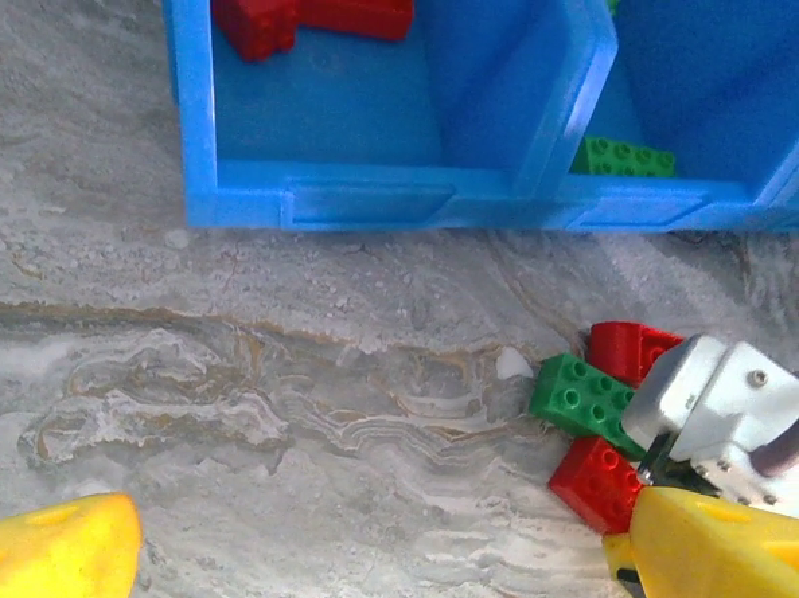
Centring the green studded plastic brick @ <576, 397> horizontally in the photo means moving it to the left.
The correct sideways move for the gripper to avoid the red lego @ <593, 480> is to the left.
